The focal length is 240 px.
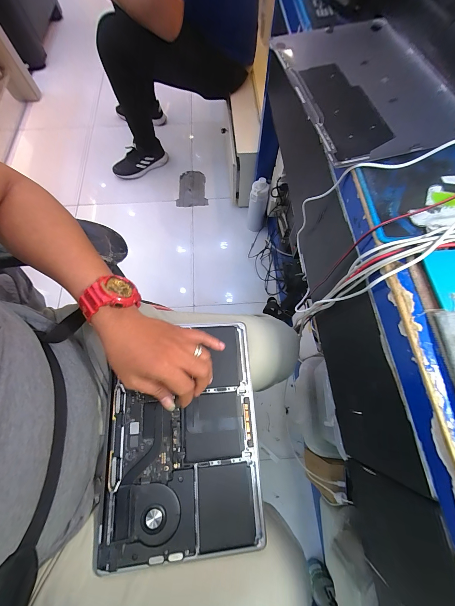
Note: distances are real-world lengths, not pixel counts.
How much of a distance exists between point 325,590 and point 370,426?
656 mm

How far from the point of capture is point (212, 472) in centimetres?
33.2

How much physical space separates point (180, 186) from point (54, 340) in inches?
51.32

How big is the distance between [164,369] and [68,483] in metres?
0.17

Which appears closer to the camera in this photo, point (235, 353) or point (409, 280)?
point (409, 280)

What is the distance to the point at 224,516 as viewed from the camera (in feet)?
1.05

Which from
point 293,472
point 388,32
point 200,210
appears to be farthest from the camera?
point 200,210

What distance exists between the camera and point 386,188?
0.30m

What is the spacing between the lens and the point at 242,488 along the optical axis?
1.084 ft

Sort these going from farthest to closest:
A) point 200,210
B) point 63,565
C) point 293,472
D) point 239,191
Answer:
point 200,210, point 239,191, point 293,472, point 63,565

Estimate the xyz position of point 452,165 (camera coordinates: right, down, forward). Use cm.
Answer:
(28.9, -17.7, 31.1)

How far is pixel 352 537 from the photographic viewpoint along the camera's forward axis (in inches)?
20.01

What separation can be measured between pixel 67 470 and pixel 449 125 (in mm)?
671

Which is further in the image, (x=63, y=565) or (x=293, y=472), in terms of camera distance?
(x=293, y=472)

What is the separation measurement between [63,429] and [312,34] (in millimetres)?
794

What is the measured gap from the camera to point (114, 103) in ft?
5.17

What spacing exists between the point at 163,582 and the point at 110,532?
0.09 meters

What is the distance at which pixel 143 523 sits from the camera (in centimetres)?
30.7

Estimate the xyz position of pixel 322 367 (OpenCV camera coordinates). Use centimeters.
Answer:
(24.3, 16.5, 62.3)

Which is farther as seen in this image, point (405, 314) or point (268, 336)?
point (268, 336)

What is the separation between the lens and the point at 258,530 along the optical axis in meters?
0.32

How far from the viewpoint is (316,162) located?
2.509 feet

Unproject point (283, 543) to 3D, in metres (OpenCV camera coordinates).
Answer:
(0.080, 0.346, 0.348)
